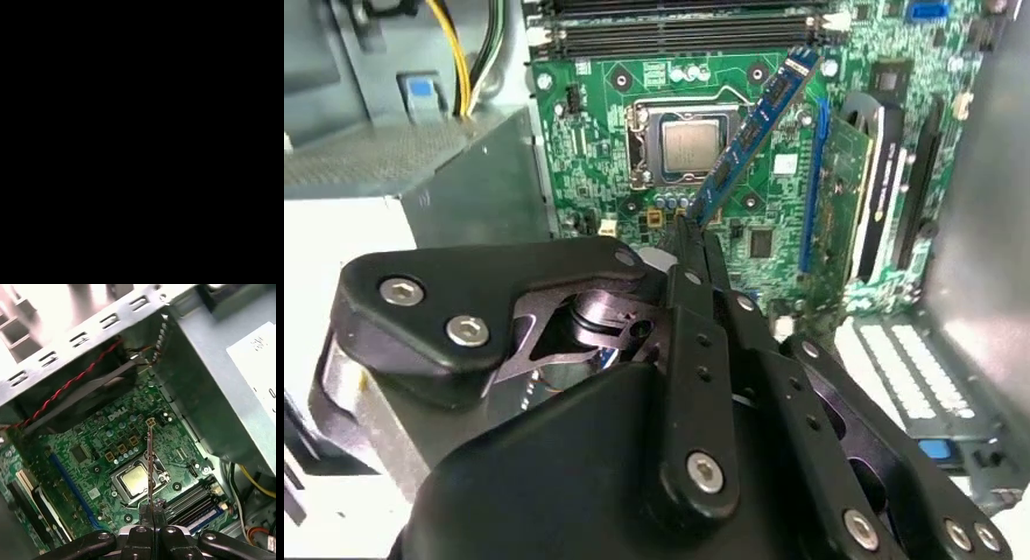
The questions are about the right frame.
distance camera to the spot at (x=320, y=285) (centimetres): 16
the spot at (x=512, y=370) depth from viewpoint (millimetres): 97
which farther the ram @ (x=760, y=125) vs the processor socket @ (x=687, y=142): processor socket
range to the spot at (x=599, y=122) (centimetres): 27
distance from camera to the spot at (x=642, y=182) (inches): 11
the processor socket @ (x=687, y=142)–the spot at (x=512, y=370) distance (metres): 0.20
